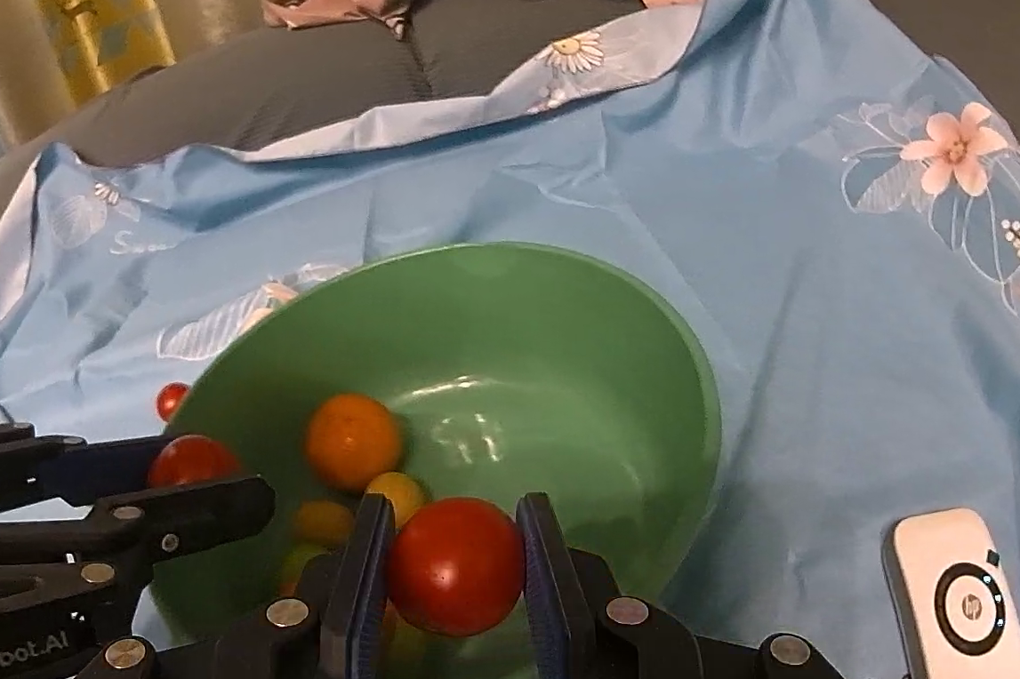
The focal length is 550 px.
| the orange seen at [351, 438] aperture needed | 4.4 cm |
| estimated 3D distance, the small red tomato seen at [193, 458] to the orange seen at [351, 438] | 9.5 cm |
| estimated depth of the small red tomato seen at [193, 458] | 14.3 cm |
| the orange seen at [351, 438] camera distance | 23.4 cm |
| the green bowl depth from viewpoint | 25.9 cm |
